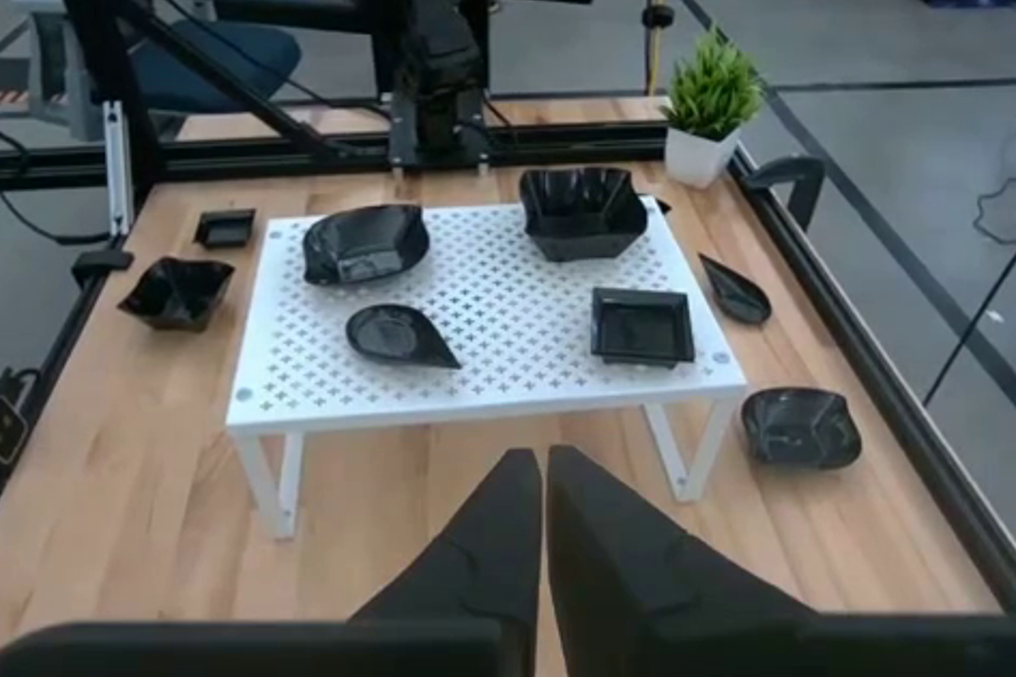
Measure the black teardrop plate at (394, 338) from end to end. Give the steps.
Actual span: about 6.2 cm
Edge pixels: (346, 330), (440, 338)
Apparent span = sqrt((440 - 346)^2 + (338 - 330)^2) = 94 px
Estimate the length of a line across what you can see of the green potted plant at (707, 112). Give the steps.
Actual span: about 8.7 cm
Edge pixels: (671, 92), (738, 130)
Apparent span = sqrt((738 - 671)^2 + (130 - 92)^2) = 77 px
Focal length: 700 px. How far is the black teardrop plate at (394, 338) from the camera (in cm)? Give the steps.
Distance from the camera = focal length * actual span / apparent span = 700 * 6.2 / 94 = 46.2 cm
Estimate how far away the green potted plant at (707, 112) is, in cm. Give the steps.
Distance from the camera = focal length * actual span / apparent span = 700 * 8.7 / 77 = 79.1 cm
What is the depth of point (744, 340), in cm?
65.4
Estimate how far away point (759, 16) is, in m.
3.597
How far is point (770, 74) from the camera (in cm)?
309.4
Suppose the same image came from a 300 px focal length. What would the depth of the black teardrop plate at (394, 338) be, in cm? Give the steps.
Distance from the camera = focal length * actual span / apparent span = 300 * 6.2 / 94 = 19.8 cm
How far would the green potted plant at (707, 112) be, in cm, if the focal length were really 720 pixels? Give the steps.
Distance from the camera = focal length * actual span / apparent span = 720 * 8.7 / 77 = 81.4 cm
